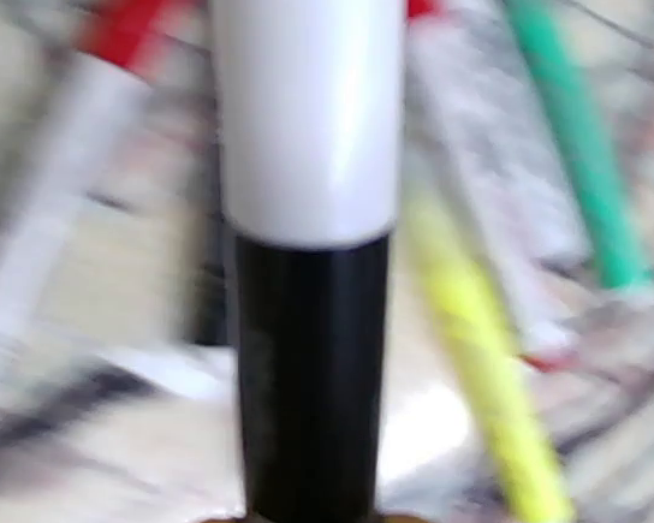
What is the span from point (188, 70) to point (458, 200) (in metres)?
0.080

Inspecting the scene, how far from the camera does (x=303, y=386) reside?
69 millimetres

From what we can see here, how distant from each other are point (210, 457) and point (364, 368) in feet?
0.479

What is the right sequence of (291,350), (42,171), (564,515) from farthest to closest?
1. (564,515)
2. (42,171)
3. (291,350)

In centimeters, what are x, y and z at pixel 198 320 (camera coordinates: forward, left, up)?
(20.2, 3.2, -1.5)

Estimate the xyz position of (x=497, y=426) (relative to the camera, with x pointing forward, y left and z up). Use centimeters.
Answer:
(22.7, -4.9, -4.9)

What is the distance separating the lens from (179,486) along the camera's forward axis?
20.3cm

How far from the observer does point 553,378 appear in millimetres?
246

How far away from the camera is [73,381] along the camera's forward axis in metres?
0.191

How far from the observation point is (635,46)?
9.86 inches

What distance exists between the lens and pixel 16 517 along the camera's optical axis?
187mm

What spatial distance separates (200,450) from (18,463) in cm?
4.7

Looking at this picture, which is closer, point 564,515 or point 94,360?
point 94,360

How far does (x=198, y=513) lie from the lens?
20.6cm

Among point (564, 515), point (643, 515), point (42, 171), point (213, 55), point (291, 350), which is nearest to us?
point (291, 350)

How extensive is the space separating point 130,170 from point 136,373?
0.166 feet

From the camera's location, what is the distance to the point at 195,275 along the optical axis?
200mm

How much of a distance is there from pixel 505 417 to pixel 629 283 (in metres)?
0.059

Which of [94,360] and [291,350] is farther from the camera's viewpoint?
[94,360]

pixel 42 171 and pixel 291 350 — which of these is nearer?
pixel 291 350

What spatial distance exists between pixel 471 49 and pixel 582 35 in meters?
0.055

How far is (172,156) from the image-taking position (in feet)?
0.641

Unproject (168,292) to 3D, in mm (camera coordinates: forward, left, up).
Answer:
(198, 39, -8)
